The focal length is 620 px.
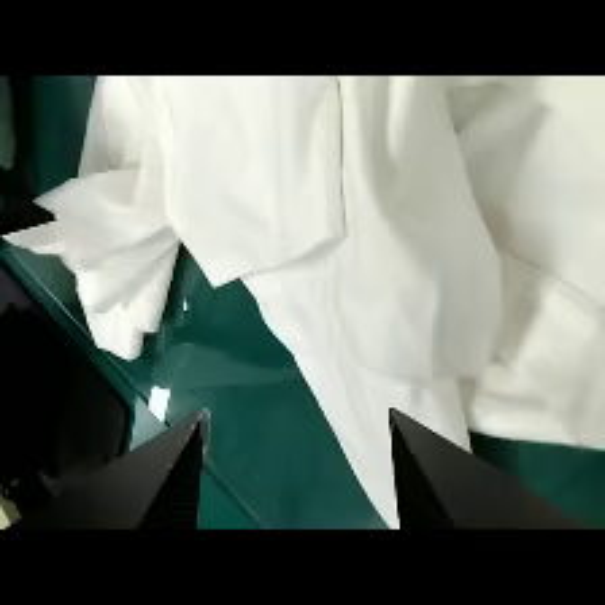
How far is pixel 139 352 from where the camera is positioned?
41.2 centimetres

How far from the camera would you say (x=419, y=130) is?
0.212 m

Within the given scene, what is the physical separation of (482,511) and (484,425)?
13.2cm

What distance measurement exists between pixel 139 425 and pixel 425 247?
0.290 metres

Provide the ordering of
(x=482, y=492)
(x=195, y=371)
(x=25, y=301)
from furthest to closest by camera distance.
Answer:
(x=25, y=301) > (x=195, y=371) > (x=482, y=492)

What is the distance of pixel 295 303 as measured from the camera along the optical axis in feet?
0.869

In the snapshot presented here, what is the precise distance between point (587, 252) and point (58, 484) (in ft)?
1.607

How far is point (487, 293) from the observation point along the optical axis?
0.713 feet

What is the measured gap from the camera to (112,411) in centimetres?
46.1

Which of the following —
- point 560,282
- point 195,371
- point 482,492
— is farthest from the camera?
point 195,371

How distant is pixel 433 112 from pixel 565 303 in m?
0.078

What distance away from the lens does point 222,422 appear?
36.9cm

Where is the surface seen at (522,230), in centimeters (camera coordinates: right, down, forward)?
(8.9, -3.6, 21.3)

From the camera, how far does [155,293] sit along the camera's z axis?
1.221ft

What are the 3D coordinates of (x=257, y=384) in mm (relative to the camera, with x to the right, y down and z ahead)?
(-3, 27, 337)

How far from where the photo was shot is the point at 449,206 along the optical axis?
0.214 m

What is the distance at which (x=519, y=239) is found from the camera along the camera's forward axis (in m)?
0.214

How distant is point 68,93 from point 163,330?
17.6 centimetres

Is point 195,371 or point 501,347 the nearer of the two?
point 501,347

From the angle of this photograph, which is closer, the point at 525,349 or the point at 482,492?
the point at 482,492

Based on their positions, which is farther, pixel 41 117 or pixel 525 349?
pixel 41 117

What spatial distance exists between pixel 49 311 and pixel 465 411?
1.245 feet

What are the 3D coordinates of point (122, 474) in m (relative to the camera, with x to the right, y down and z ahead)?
(-0.028, 0.028, 0.126)
